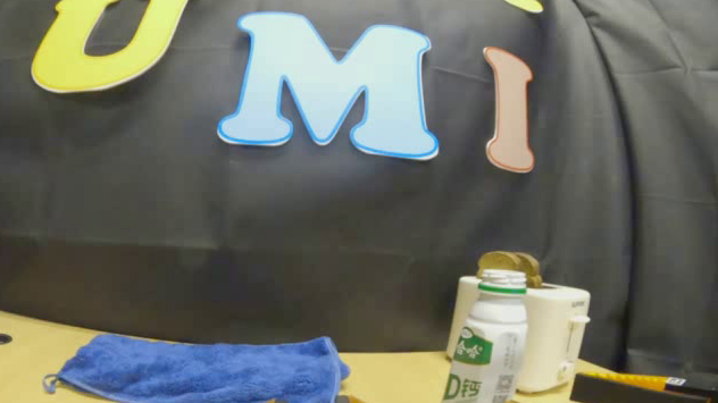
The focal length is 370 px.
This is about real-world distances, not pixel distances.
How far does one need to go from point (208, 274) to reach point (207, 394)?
0.252 m

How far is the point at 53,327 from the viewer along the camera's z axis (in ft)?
1.414

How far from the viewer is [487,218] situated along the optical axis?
2.234ft

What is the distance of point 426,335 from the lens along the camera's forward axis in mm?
627

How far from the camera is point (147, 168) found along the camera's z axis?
516 mm

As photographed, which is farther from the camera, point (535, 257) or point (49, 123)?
point (535, 257)

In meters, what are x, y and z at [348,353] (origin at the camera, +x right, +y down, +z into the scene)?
(-0.012, 0.304, 0.583)

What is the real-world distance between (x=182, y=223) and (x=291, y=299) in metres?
0.233

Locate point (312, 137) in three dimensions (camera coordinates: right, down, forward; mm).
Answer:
(-76, -125, 604)

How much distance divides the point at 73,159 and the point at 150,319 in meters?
0.349

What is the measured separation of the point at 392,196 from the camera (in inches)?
24.89

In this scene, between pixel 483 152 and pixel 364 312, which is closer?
pixel 364 312

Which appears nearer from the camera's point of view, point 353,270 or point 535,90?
point 353,270

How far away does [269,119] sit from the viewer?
0.589 meters

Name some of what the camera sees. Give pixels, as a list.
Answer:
- bottle [484,362]

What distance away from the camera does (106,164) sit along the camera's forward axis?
491 millimetres

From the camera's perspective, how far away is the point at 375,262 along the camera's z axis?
615mm

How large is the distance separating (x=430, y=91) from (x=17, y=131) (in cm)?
79.1
